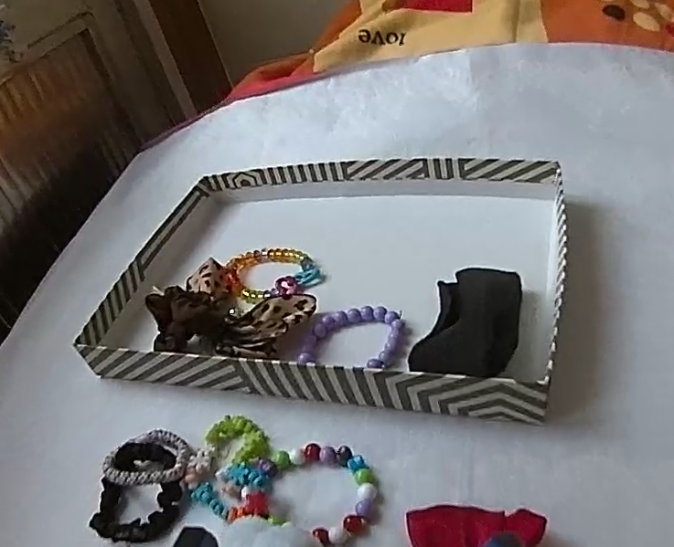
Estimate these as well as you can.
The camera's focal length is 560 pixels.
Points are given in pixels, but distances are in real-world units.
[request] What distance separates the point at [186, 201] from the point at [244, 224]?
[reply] Approximately 6.0 cm
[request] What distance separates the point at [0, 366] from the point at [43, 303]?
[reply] Approximately 8.0 cm
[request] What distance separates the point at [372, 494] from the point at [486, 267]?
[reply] Approximately 18.8 cm
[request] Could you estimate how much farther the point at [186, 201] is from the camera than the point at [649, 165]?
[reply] Approximately 7.1 cm
